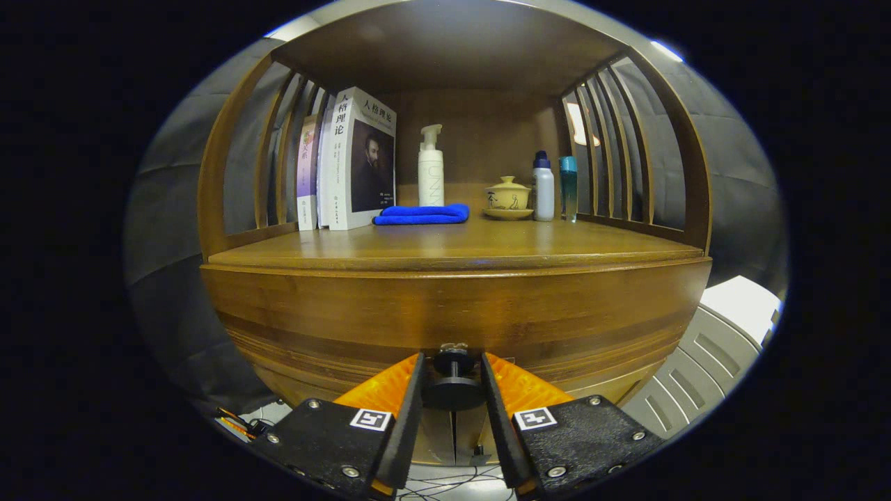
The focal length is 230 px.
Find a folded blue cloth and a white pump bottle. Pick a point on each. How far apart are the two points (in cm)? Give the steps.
Folded blue cloth: pixel (422, 214), depth ≈ 33.5 cm
White pump bottle: pixel (431, 167), depth ≈ 35.7 cm
Gap across the image ≈ 10.2 cm
Depth gap = 35.7 - 33.5 = 2.2 cm
Total distance = √(gap across the image² + depth gap²) = √(10.2² + 2.2²) = 10.4 cm
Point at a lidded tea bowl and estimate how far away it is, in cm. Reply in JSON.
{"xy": [508, 196], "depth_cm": 34.8}
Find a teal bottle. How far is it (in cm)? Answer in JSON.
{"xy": [568, 184], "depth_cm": 37.1}
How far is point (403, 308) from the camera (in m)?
0.129
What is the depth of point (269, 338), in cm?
14.2
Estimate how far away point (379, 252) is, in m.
0.148
